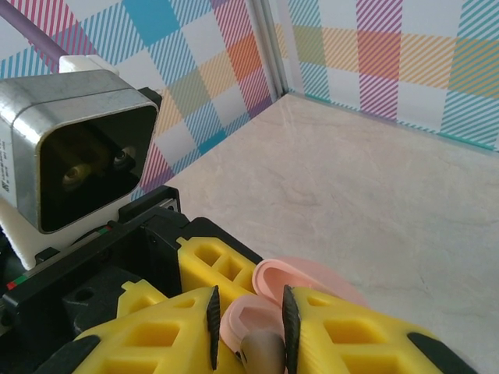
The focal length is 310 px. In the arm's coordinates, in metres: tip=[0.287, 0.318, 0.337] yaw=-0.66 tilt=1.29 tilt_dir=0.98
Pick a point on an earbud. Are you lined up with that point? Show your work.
Earbud: at (264, 353)
Going straight down, the gripper lands at: (261, 321)
Offset right in the picture ≈ 0.000 m
Offset up in the picture ≈ -0.010 m
Picture right, in the arm's axes = (cos(yaw), sin(yaw)) = (cos(-0.66), sin(-0.66)) = (0.790, -0.613)
Picture up, in the arm's axes = (-sin(yaw), cos(yaw)) = (0.613, 0.790)
Move = offset right × picture right + offset up × picture up = 0.000 × (0.790, -0.613) + (-0.010) × (0.613, 0.790) = (-0.006, -0.008) m
Target = tip + move = (0.287, 0.318) + (-0.006, -0.008) = (0.281, 0.310) m
Length of the move = √((-0.006)² + (-0.008)²) = 0.010 m
Lined up (within 0.02 m)? 0.010 < 0.02, so yes
